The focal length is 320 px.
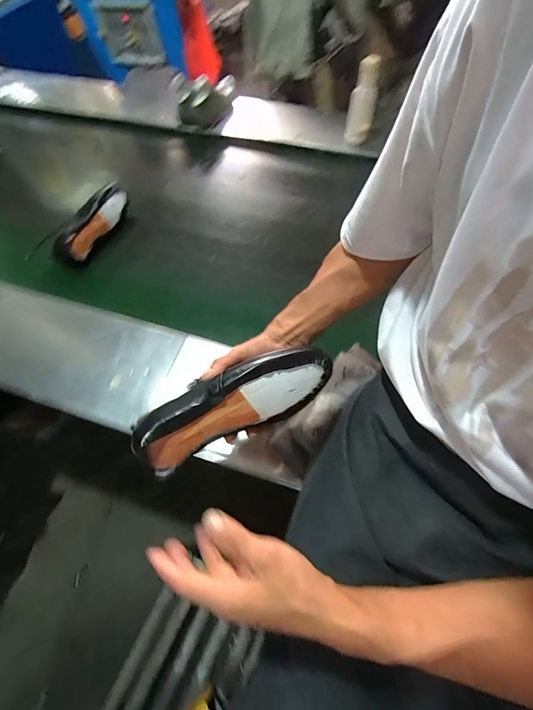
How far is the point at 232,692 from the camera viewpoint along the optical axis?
82.2 cm

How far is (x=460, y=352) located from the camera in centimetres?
27.8

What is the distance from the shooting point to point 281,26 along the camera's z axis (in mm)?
1182

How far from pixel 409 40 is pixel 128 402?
1.464m

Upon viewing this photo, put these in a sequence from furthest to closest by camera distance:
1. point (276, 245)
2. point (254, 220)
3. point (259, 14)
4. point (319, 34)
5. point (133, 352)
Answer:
point (259, 14)
point (319, 34)
point (254, 220)
point (276, 245)
point (133, 352)

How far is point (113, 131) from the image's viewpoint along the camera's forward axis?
1179mm

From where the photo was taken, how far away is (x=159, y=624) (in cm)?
85.3

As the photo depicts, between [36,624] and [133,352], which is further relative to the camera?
[36,624]

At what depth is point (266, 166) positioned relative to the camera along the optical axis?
1031 mm

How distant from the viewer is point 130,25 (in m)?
1.787

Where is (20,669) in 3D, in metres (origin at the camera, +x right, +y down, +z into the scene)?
(-0.771, 0.988, 1.018)

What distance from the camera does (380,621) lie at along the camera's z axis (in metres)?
0.259

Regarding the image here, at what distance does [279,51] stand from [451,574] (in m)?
1.652

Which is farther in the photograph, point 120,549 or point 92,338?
point 120,549

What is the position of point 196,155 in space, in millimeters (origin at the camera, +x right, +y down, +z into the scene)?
(-229, -654, 1062)

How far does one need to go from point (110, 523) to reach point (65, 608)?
27.8cm

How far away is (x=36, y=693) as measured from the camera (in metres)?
1.015

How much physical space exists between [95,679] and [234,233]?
1.535 metres

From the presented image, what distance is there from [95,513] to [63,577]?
8.38 inches

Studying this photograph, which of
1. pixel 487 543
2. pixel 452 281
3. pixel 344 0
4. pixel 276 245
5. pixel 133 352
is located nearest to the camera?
pixel 452 281

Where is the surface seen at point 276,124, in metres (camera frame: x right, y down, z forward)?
(0.033, -0.784, 1.102)

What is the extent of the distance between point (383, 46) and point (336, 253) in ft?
3.843

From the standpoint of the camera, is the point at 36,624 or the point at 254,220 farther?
the point at 36,624
